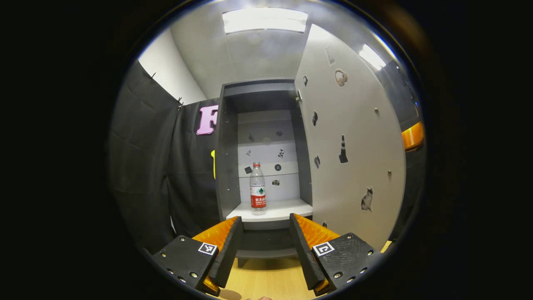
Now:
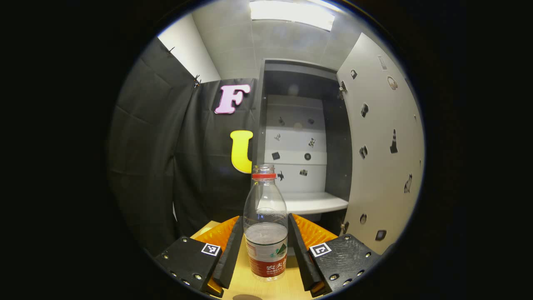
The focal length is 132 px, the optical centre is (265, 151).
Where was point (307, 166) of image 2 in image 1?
[279, 176]
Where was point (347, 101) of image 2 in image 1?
[302, 111]
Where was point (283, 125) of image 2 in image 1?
[252, 141]
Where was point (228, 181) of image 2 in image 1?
[213, 195]
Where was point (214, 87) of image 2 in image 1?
[194, 109]
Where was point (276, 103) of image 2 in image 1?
[245, 121]
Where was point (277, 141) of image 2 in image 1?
[248, 156]
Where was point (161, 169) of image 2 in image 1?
[156, 188]
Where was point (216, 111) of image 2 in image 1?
[197, 132]
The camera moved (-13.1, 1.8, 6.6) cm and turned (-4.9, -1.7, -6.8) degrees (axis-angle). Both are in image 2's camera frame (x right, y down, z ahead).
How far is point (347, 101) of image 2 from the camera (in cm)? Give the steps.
In image 1: (302, 111)
Lens distortion: too large to triangulate
Estimated depth ≈ 40.7 cm
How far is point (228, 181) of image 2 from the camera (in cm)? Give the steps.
In image 1: (213, 195)
Lens distortion: too large to triangulate
Estimated depth ≈ 81.7 cm
